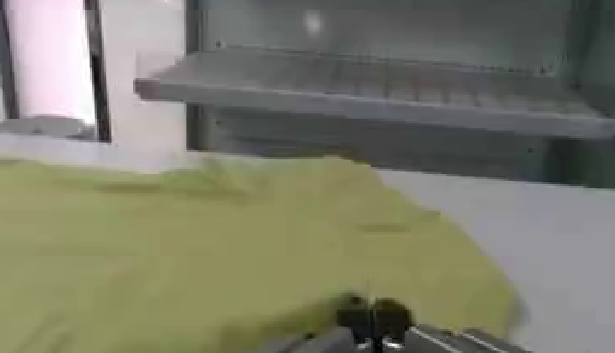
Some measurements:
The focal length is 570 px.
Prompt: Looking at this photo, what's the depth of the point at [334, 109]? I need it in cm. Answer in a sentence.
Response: The distance between the camera and the point at [334, 109] comes out to 104.4 centimeters.

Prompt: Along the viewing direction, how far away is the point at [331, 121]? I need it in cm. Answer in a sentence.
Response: Relative to the camera, the point at [331, 121] sits at a depth of 140.2 centimeters.

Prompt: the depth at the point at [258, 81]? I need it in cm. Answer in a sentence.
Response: The point at [258, 81] lies at roughly 112.7 centimeters from the camera.

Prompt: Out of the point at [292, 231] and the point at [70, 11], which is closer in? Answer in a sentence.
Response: Out of the point at [292, 231] and the point at [70, 11], closest to the camera is the point at [292, 231].

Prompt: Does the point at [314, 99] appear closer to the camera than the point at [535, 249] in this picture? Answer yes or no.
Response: no

